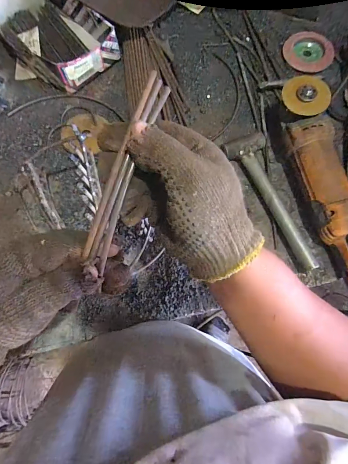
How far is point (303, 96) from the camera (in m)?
0.44
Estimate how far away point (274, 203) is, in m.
0.45
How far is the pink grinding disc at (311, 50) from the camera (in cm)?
56.6
